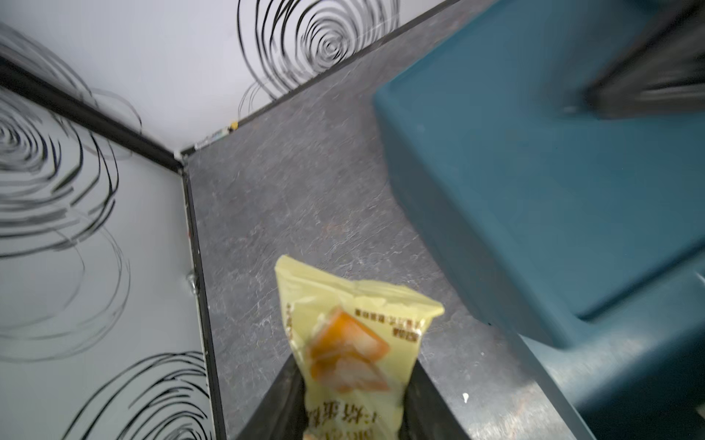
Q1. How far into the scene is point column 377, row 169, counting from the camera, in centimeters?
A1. Maybe 42.9 centimeters.

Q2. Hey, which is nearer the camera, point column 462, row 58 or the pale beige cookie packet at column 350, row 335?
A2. Should be the pale beige cookie packet at column 350, row 335.

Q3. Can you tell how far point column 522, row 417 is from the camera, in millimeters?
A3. Estimated at 298 millimeters.

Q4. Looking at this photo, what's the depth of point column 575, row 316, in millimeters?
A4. Somewhere near 131 millimeters.

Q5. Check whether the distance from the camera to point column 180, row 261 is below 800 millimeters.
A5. Yep.

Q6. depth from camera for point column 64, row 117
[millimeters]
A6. 412 millimeters.

